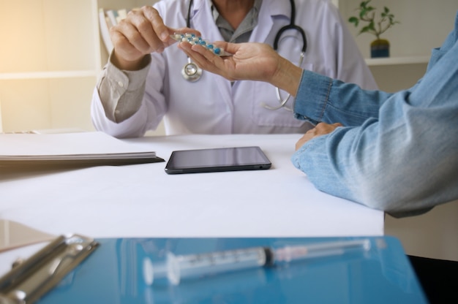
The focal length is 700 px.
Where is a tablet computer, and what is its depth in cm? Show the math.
Location: (217, 160)
Edge pixels: (167, 163), (267, 158)
Size in pixels = √((267 - 167)² + (163 - 158)²) = 100 px
Actual size ≈ 15.2 cm
Distance = focal length · actual size / size in pixels = 700 · 15.2 / 100 = 106.4 cm
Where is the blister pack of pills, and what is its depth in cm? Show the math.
Location: (200, 42)
Edge pixels: (173, 33), (231, 54)
Size in pixels = √((231 - 173)² + (54 - 33)²) = 62 px
Actual size ≈ 10.7 cm
Distance = focal length · actual size / size in pixels = 700 · 10.7 / 62 = 120.8 cm
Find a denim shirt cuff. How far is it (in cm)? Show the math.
Location: (312, 96)
Edge pixels: (306, 120), (317, 74)
Size in pixels = √((317 - 306)² + (120 - 74)²) = 47 px
Actual size ≈ 7.9 cm
Distance = focal length · actual size / size in pixels = 700 · 7.9 / 47 = 117.7 cm
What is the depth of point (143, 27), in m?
1.251
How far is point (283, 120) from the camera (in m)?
1.551
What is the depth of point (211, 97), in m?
1.556
